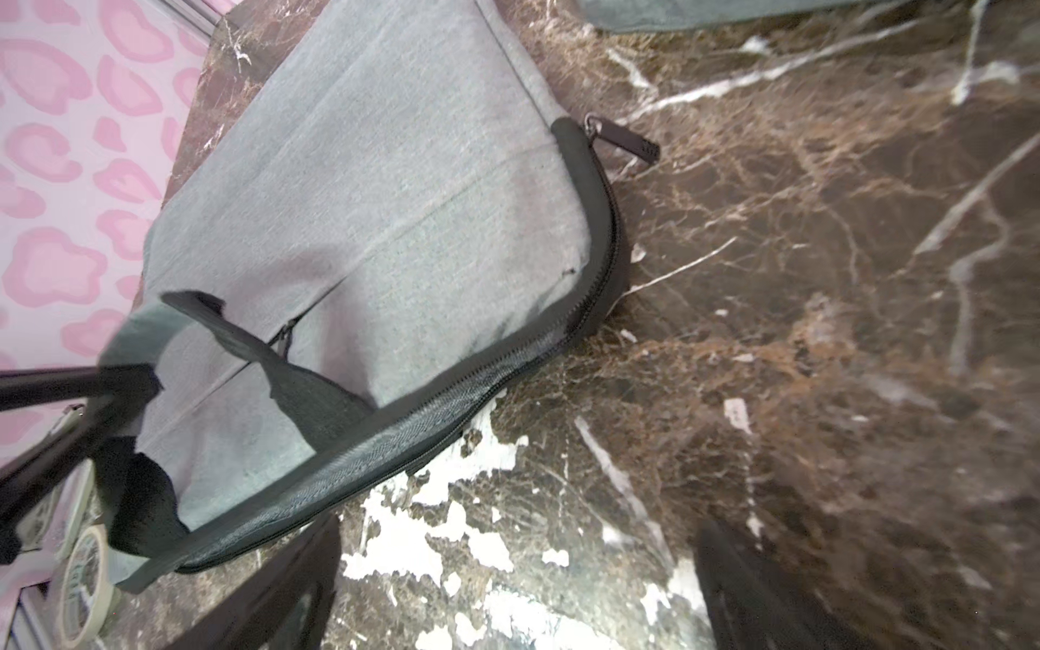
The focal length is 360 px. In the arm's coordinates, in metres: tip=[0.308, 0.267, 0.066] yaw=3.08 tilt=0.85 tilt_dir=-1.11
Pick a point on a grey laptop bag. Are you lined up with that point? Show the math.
Grey laptop bag: at (388, 249)
Going straight down, the gripper lands at: (589, 497)
Error right in the image: about -0.076 m
Error up in the image: about 0.097 m
Image right, in the arm's axes = (cos(yaw), sin(yaw)) = (cos(3.08), sin(3.08)) = (-0.998, 0.062)
Image up, in the arm's axes = (-sin(yaw), cos(yaw)) = (-0.062, -0.998)
Move = error right * image right + error up * image up = -0.076 * (-0.998, 0.062) + 0.097 * (-0.062, -0.998) = (0.070, -0.102) m
New position = tip + move = (0.308, 0.267) + (0.070, -0.102) = (0.378, 0.165) m
Distance to move = sqrt(0.070^2 + (-0.102)^2) = 0.124 m
Lined up (within 0.02 m)? 0.124 >= 0.02, so no
